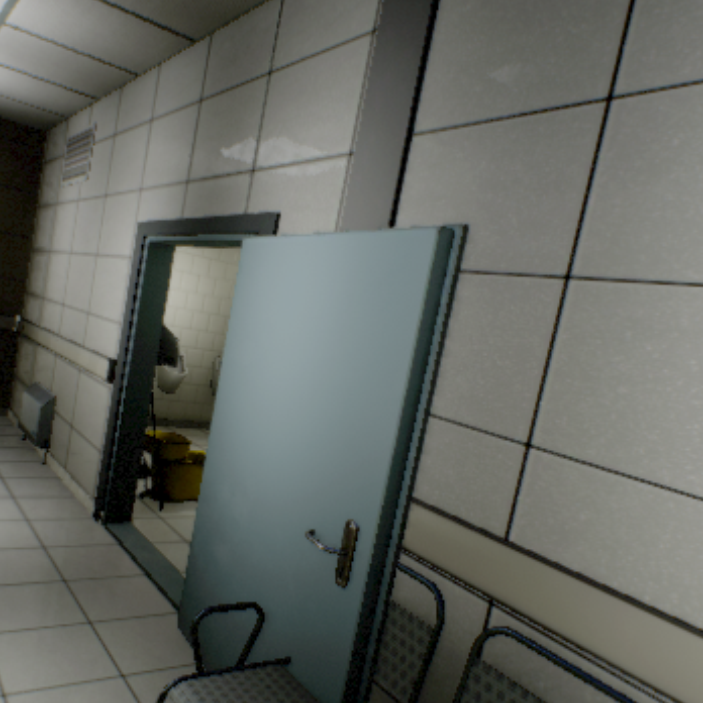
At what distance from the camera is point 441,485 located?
2139 mm

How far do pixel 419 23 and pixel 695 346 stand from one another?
1579mm

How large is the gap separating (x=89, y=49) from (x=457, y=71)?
3266 millimetres

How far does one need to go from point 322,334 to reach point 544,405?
2.92ft

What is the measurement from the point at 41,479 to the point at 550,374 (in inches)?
185

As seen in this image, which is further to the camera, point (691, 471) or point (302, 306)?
point (302, 306)

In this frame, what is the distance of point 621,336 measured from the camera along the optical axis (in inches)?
69.3

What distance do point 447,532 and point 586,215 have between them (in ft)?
3.32

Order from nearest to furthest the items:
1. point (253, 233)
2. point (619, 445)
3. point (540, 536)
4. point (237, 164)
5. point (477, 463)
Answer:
1. point (619, 445)
2. point (540, 536)
3. point (477, 463)
4. point (253, 233)
5. point (237, 164)

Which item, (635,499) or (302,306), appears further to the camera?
(302,306)

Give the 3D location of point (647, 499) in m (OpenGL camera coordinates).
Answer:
(0.72, -0.37, -1.64)

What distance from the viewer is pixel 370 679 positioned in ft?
6.70

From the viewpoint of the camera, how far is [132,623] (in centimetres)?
319

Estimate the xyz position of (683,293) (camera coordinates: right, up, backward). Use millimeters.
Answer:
(790, 129, -1661)

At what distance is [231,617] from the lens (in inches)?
108

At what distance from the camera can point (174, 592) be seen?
359cm

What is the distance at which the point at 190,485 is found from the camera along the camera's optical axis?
17.1 ft

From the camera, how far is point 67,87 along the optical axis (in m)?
5.44

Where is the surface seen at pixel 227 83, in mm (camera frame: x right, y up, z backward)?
(-724, 1506, -3746)

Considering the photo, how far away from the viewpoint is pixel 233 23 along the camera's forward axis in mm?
3780

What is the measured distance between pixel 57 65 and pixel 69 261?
1709 mm

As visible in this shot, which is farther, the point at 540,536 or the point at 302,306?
the point at 302,306

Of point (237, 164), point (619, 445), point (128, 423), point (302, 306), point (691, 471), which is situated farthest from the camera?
point (128, 423)
